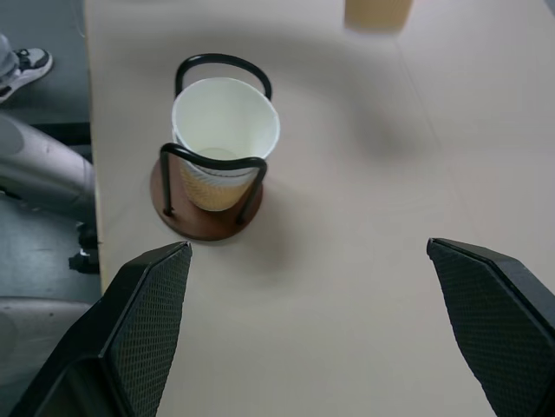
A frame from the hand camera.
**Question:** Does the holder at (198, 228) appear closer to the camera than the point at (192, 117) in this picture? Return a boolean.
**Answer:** False

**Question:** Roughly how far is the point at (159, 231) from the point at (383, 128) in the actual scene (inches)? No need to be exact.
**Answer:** Looks like 11 in.

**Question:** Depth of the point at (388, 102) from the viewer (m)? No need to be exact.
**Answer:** Looks like 0.43 m.

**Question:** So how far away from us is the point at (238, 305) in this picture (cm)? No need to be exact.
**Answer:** 30 cm or so.

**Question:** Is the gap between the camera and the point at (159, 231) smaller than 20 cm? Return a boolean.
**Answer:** False

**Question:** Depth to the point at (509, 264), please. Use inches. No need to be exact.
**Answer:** Depth: 3 in.

